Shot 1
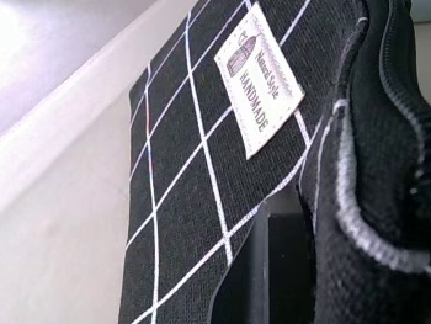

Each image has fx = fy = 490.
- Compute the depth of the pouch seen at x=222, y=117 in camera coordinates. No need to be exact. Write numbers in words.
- Seven inches
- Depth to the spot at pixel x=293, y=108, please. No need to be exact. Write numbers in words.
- Five inches
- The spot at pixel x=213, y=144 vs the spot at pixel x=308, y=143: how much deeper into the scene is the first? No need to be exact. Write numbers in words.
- Two inches
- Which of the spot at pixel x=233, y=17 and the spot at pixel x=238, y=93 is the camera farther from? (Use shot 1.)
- The spot at pixel x=233, y=17
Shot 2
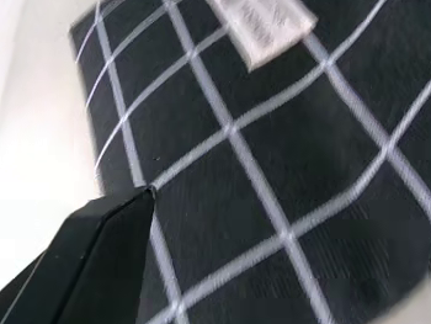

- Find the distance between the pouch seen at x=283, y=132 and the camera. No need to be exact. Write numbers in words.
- Five inches
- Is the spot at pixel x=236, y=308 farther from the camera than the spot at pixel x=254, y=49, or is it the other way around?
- The spot at pixel x=254, y=49
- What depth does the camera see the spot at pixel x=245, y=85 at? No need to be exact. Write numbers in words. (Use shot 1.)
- Six inches
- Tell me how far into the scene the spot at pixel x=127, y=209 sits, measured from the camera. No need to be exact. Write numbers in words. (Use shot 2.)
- Three inches
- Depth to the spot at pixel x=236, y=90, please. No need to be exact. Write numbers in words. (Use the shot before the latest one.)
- Seven inches
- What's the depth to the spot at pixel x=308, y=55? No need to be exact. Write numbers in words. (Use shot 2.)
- Five inches
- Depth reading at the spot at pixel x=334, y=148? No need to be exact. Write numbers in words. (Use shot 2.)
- Five inches
